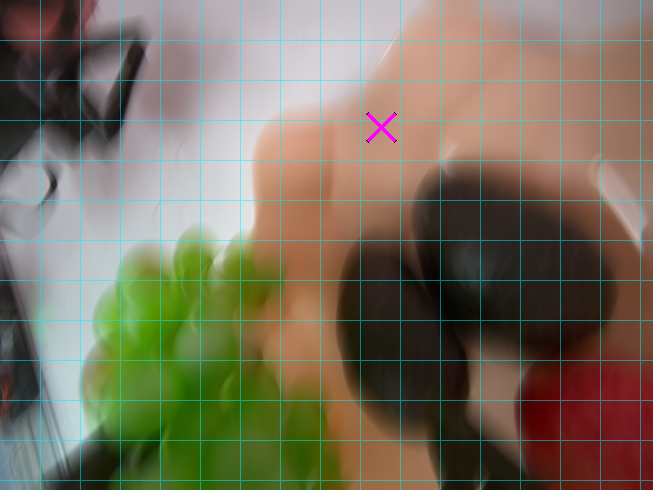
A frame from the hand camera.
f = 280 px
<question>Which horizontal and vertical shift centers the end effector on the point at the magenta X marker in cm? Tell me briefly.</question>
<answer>Just 5.0 cm to the right and 7.2 cm up.</answer>
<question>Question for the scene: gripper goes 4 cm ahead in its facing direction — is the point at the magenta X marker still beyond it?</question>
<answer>Yes</answer>
